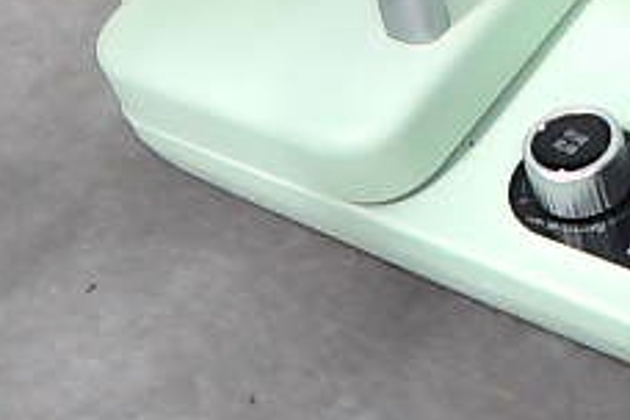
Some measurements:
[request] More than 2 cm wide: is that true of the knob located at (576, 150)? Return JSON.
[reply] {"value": true}
